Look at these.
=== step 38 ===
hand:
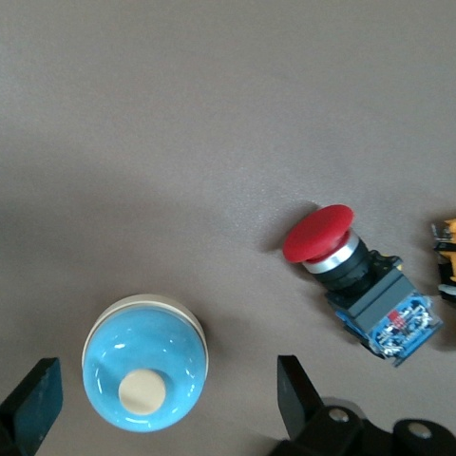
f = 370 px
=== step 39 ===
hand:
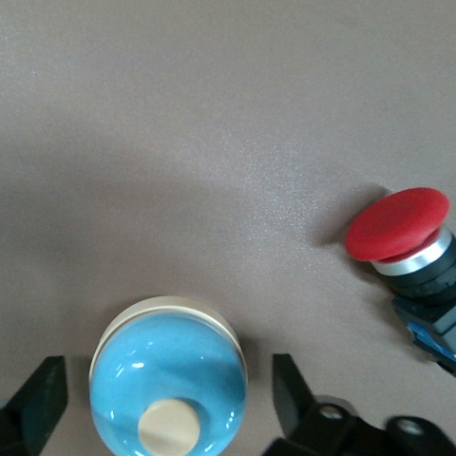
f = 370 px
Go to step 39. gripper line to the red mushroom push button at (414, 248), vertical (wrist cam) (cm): up 5.7
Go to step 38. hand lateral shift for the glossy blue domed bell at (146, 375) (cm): left 0.9
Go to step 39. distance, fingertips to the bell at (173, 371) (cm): 4.3
